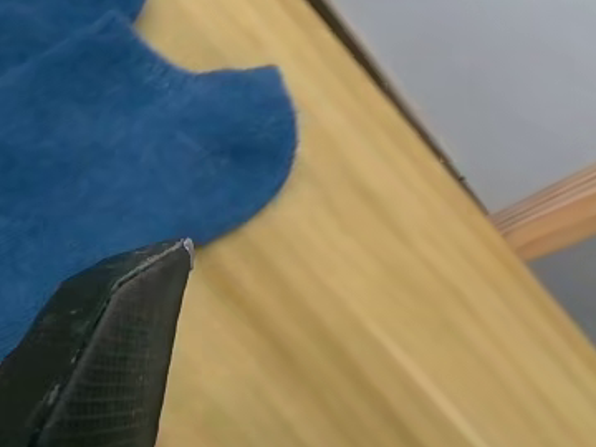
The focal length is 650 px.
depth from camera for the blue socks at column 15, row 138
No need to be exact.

Looks like 22 cm.

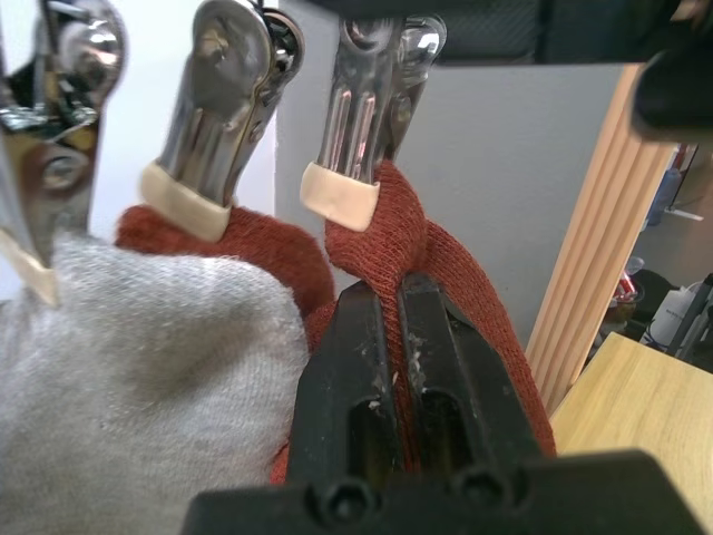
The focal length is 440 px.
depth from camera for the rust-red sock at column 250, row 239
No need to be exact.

Looks like 8 cm.

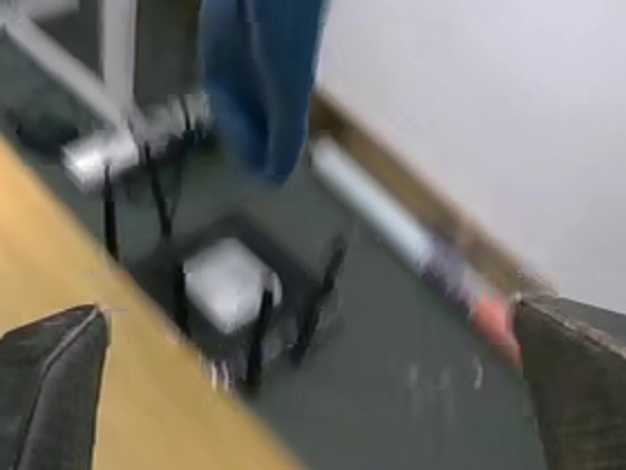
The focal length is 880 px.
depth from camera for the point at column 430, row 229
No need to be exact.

Looks like 136 cm.

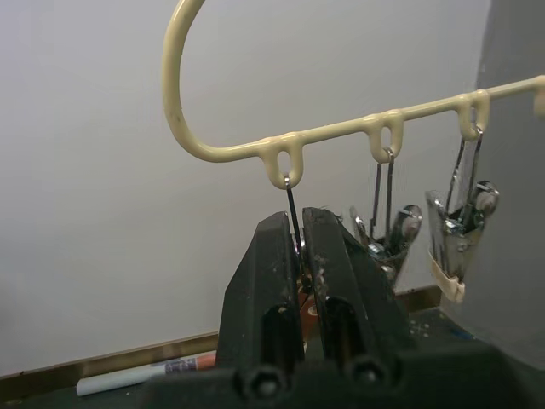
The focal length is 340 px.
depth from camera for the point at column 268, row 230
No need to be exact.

Looks like 9 cm.

